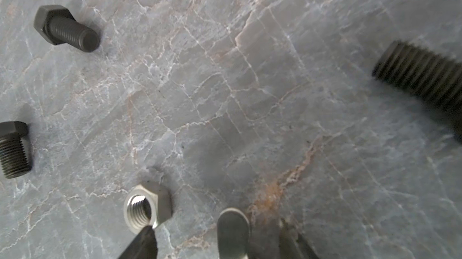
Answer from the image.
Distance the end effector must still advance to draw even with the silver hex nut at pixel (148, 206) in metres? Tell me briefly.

About 0.028 meters, forward only.

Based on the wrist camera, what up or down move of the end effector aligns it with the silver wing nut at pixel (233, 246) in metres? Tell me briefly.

Move 0.007 meters down.

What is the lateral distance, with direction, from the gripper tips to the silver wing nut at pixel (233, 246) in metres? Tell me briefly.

Maybe 0.009 meters to the right.

